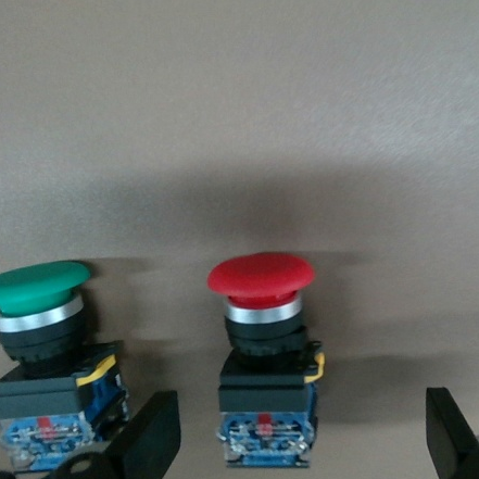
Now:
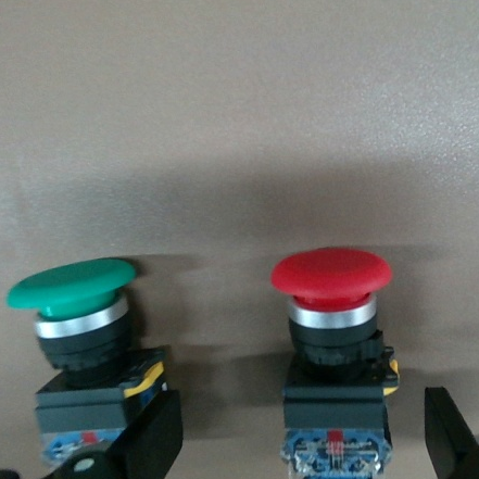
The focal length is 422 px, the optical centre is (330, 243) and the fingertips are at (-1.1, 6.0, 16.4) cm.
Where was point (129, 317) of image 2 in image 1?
[84, 314]
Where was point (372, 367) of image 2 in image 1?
[299, 358]
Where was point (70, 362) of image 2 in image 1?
[26, 354]
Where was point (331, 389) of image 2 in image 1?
[261, 377]
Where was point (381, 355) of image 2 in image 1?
[306, 348]
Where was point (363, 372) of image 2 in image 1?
[291, 362]
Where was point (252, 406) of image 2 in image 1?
[193, 393]
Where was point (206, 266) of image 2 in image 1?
[156, 268]
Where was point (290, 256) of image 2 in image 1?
[225, 261]
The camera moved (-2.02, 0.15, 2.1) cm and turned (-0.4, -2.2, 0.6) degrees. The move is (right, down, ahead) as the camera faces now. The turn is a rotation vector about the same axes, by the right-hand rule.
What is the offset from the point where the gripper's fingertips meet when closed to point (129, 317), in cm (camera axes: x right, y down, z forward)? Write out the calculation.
Same point in image 1: (84, 314)
Lens distortion: small
Corrected for the turn = (84, 314) rotated by (0.4, 2.2, -0.6) degrees = (106, 312)
Parallax in x = 106 - 129 = -23 px
Pixels from centre = 106 - 330 = -224 px
Depth = (focal length * move right - pixels from centre * move ahead) / parallax = (422 * (-2.02) - (-224) * 2.1) / (-23) = (-852.44 - (-470.4)) / (-23) = -382.04 / (-23) = 16.6 cm
Right of the camera = (x - centre x) * depth / focal length = (129 - 330) * 16.6 / 422 = -7.9 cm
Down from the camera = (y - centre y) * depth / focal length = (317 - 243) * 16.6 / 422 = 2.9 cm
Offset = (right, down, depth) - fingertips = (-7.9, 2.9, 16.6) - (-1.1, 6.0, 16.4) = (-6.8, -3.1, 0.2) cm
Between the fingers? no
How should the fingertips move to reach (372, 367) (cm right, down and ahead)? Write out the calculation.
Same point in image 1: (299, 358)
Lens distortion: small
Corrected for the turn = (299, 358) rotated by (0.4, 2.2, -0.6) degrees = (316, 355)
Parallax in x = 316 - 372 = -56 px
Pixels from centre = 316 - 330 = -14 px
Depth = (focal length * move right - pixels from centre * move ahead) / parallax = (422 * (-2.02) - (-14) * 2.1) / (-56) = (-852.44 - (-29.4)) / (-56) = -823.04 / (-56) = 14.7 cm
Right of the camera = (x - centre x) * depth / focal length = (372 - 330) * 14.7 / 422 = 1.5 cm
Down from the camera = (y - centre y) * depth / focal length = (367 - 243) * 14.7 / 422 = 4.3 cm
Offset = (right, down, depth) - fingertips = (1.5, 4.3, 14.7) - (-1.1, 6.0, 16.4) = (2.6, -1.7, -1.7) cm
Between the fingers? maybe
